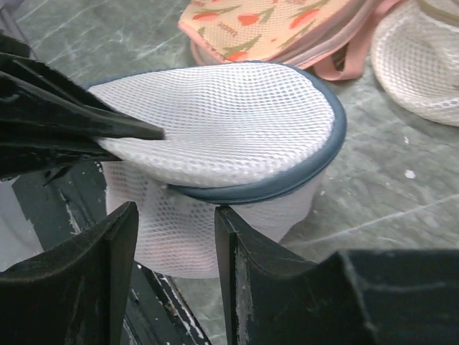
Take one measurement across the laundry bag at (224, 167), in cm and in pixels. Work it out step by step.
Real size ≈ 13.7 cm
Edge pixels: (107, 185), (338, 151)
Size in the image = √((338 − 107)² + (185 − 151)²) = 233 px
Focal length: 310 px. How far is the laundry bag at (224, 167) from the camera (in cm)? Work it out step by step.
Distance = focal length × real size ÷ size in the image = 310 × 13.7 ÷ 233 = 18.2 cm
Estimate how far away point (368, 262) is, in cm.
3.3
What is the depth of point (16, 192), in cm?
42.3
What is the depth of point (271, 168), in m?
0.134
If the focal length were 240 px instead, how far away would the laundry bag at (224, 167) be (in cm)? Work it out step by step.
Distance = focal length × real size ÷ size in the image = 240 × 13.7 ÷ 233 = 14.1 cm
